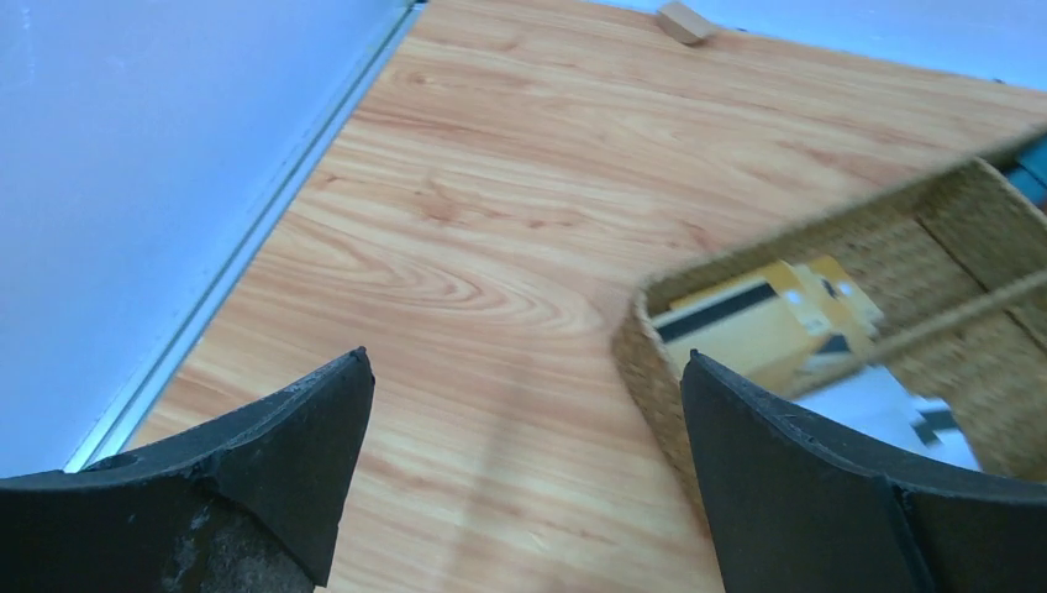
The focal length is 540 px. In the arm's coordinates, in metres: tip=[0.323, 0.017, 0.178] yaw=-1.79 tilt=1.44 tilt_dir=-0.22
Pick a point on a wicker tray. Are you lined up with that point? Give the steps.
Wicker tray: at (936, 243)
Spot straight below the gripper: (533, 493)
Gap right in the image ≈ 0.282 m
Gap up in the image ≈ 0.166 m
Image right, in the arm's axes = (cos(yaw), sin(yaw)) = (cos(-1.79), sin(-1.79)) = (-0.217, -0.976)
Image up, in the arm's axes = (-sin(yaw), cos(yaw)) = (0.976, -0.217)
Move = gap right × image right + gap up × image up = 0.282 × (-0.217, -0.976) + 0.166 × (0.976, -0.217) = (0.101, -0.311) m
Goal = tip + move = (0.323, 0.017) + (0.101, -0.311) = (0.424, -0.294) m
Length of the move = √(0.101² + (-0.311)²) = 0.327 m
Lined up (within 0.02 m)? 0.327 ≥ 0.02, so no
